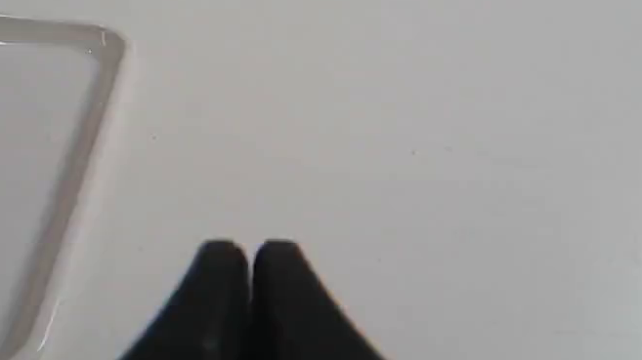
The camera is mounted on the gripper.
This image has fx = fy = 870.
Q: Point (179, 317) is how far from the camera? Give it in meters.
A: I'd estimate 0.093 m.
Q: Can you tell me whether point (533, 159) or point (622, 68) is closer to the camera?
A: Point (533, 159), I think.
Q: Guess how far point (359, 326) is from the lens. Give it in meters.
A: Estimated at 0.363 m.
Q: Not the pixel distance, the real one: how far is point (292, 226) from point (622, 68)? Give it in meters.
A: About 0.289 m.
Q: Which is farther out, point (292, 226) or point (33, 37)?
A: My answer is point (33, 37).
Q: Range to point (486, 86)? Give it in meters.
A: Its depth is about 0.535 m.
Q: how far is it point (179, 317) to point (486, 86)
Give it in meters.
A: I get 0.462 m.
